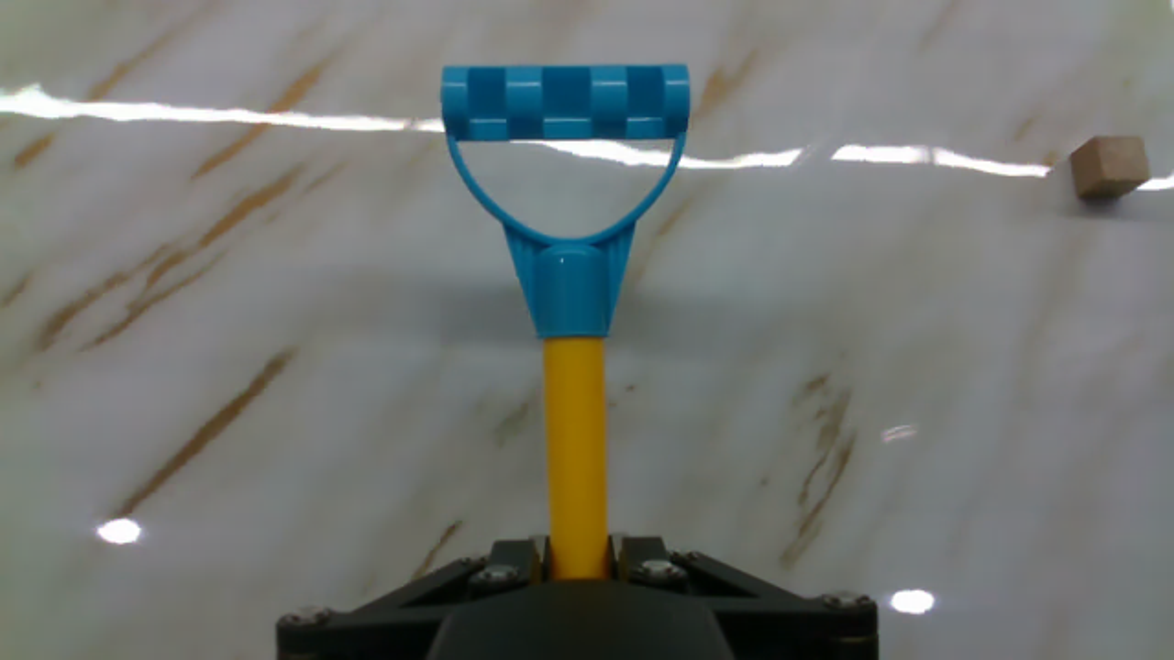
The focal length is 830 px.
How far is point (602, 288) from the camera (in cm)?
16.4
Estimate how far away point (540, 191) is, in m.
0.338
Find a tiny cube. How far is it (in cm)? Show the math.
Location: (1107, 165)
Edges: (1105, 137), (1115, 198)
Size in the image = sqrt((1115 - 1105)^2 + (198 - 137)^2) = 62 px
Actual size ≈ 2.7 cm
Depth = focal length * actual size / size in the image = 830 * 2.7 / 62 = 36.1 cm
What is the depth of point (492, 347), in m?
0.321
